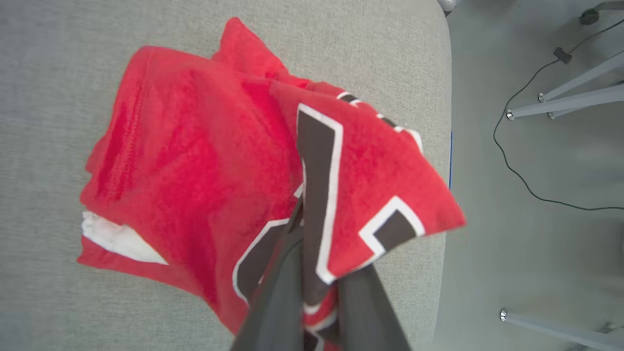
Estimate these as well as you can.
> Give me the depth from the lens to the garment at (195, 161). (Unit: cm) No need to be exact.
17
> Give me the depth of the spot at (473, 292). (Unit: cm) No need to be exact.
82
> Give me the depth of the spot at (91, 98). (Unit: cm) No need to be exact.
17
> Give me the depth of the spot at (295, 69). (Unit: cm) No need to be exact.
21
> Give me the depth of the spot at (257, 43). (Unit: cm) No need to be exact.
20
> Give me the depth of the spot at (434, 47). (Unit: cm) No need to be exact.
28
